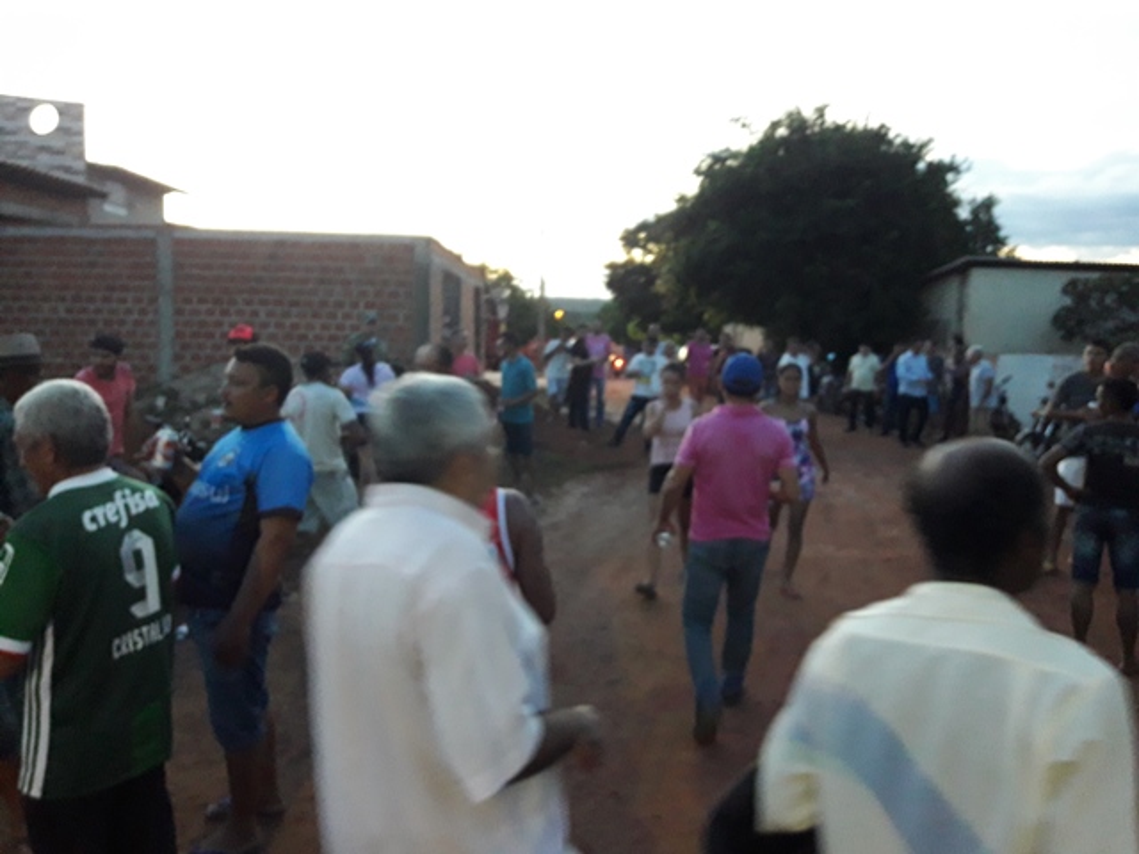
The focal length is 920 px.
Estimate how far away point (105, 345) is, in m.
7.030
